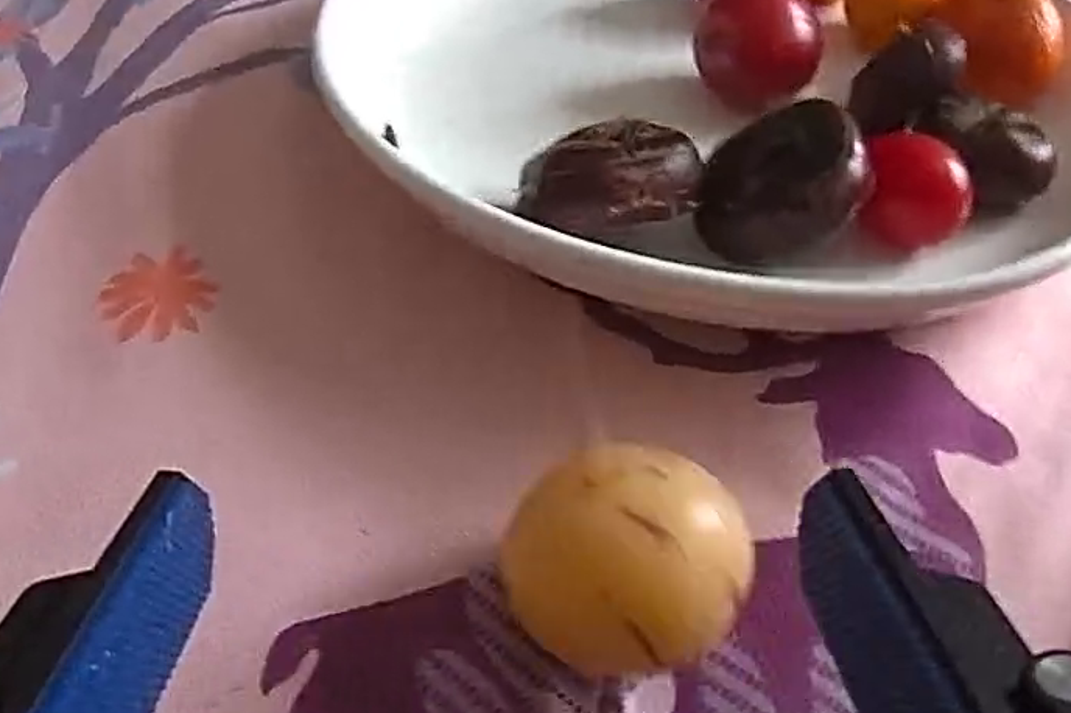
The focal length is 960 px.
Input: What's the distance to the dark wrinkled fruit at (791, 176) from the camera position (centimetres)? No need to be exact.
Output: approximately 21 cm
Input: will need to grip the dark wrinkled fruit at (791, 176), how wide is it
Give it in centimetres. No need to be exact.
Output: approximately 4 cm
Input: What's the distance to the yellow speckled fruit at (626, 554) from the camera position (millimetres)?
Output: approximately 141 mm
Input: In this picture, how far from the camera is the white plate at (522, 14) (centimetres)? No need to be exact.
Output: approximately 33 cm
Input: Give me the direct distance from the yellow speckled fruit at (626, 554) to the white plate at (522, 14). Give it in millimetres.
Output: approximately 228 mm
